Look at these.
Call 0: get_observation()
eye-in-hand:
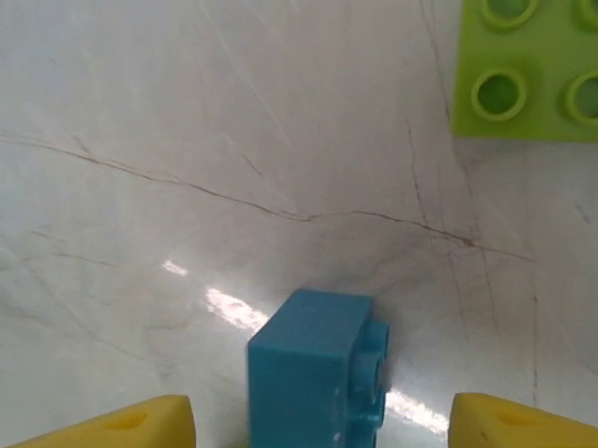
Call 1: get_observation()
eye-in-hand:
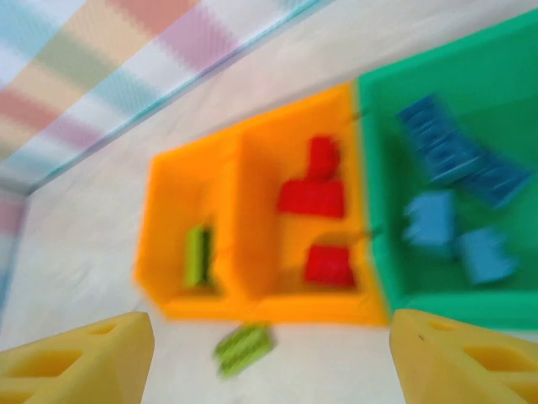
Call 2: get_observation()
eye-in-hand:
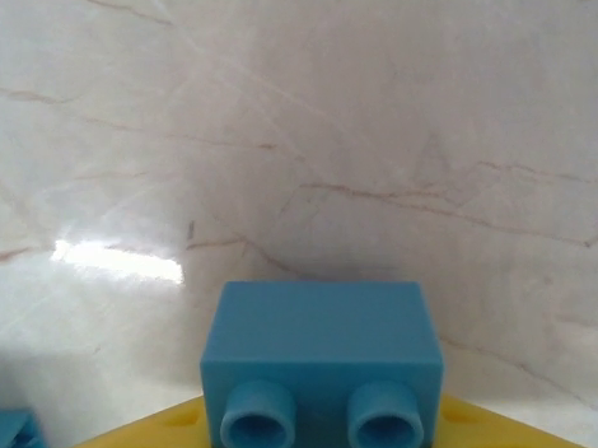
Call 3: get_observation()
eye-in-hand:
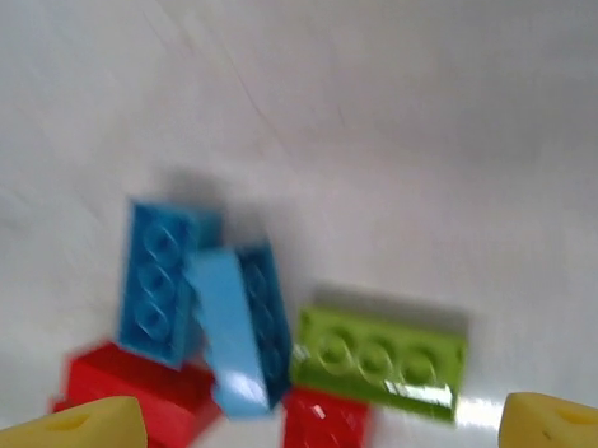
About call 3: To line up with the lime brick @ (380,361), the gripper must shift right.
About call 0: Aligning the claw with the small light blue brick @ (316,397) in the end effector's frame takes 0.1 cm to the left and 0.5 cm up.
